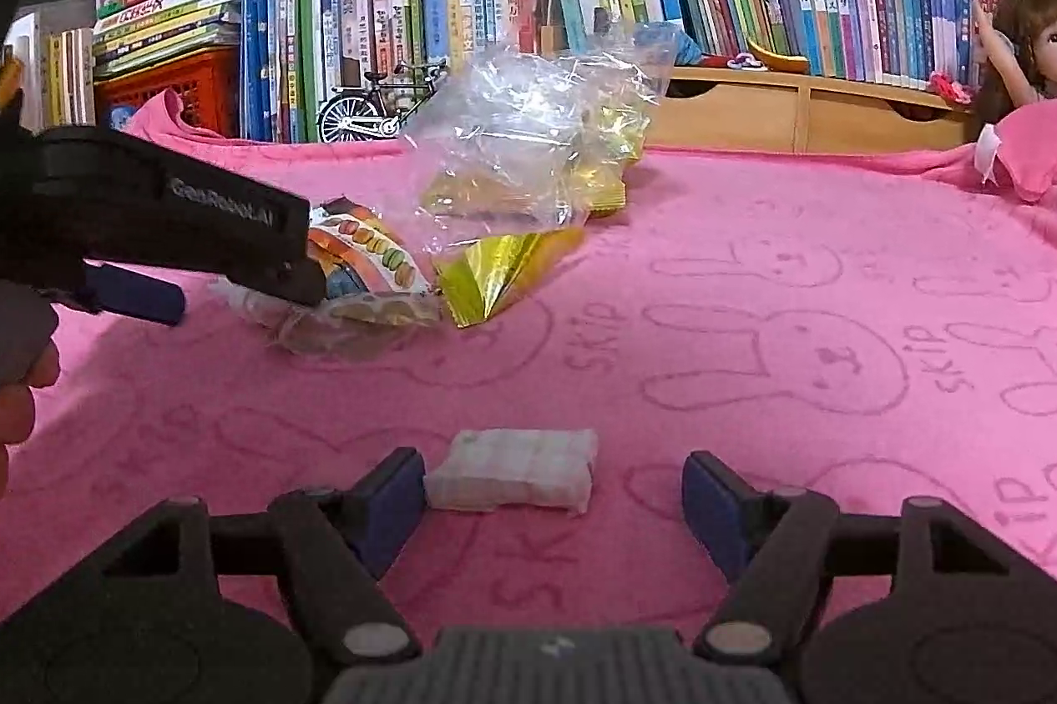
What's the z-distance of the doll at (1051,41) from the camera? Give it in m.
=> 0.361 meters from the camera.
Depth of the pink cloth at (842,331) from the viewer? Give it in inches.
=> It's roughly 9.4 inches from the lens.
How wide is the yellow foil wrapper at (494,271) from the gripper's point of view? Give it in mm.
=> 27 millimeters or so.
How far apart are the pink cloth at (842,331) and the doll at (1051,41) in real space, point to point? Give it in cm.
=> Best guess: 39.5 centimeters.
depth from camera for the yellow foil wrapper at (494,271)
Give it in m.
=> Roughly 0.258 meters from the viewpoint.
